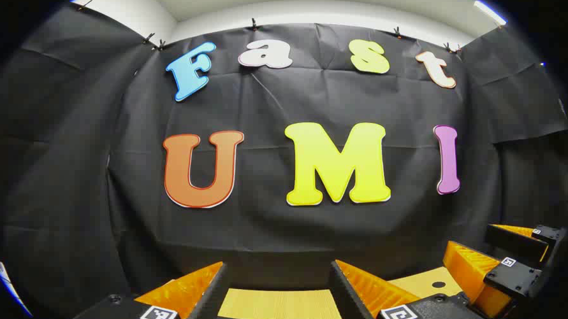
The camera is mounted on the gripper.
Is point <370, 123> less than 40 cm away from where the picture was taken? Answer yes or no.
no
Find the light wooden tabletop and give the pixel.
<277, 304>
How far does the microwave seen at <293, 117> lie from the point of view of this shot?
can't see any microwave
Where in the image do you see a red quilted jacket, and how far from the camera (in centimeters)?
not visible
